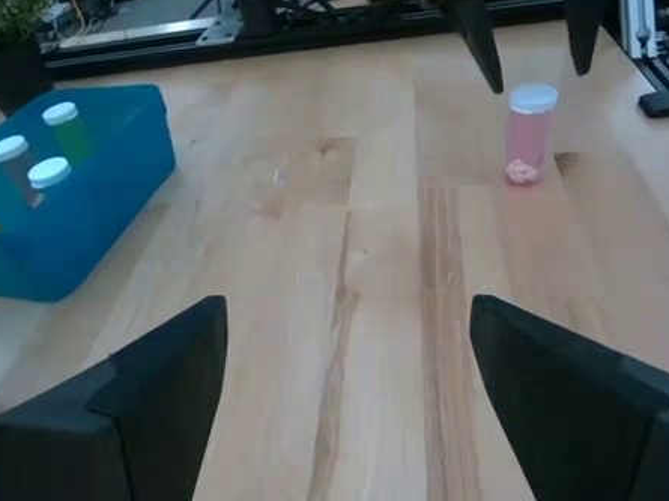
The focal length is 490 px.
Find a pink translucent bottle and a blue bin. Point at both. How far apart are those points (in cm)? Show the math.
Pink translucent bottle: pixel (532, 95), depth ≈ 28.7 cm
Blue bin: pixel (27, 262), depth ≈ 28.6 cm
Gap across the image ≈ 31.5 cm
Depth gap = 28.7 - 28.6 = 0.1 cm
Straight-line distance = √(gap across the image² + depth gap²) = √(31.5² + 0.1²) = 31.5 cm
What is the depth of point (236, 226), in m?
0.341
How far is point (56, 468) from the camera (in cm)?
4.7
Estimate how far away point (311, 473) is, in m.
0.204
